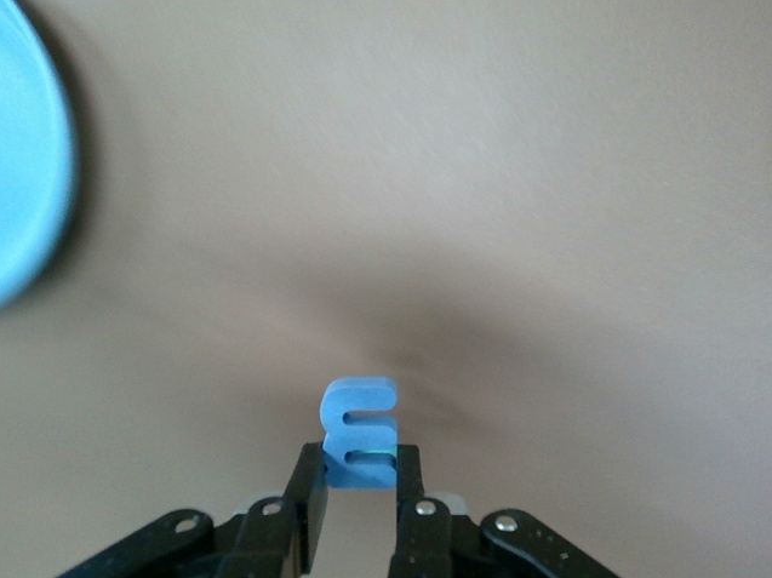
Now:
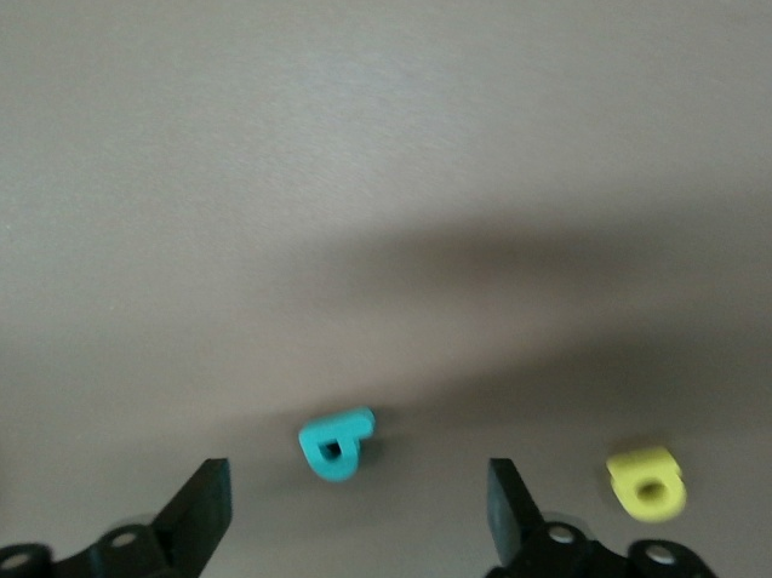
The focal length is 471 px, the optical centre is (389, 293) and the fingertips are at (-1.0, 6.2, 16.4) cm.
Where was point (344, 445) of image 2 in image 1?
[368, 417]
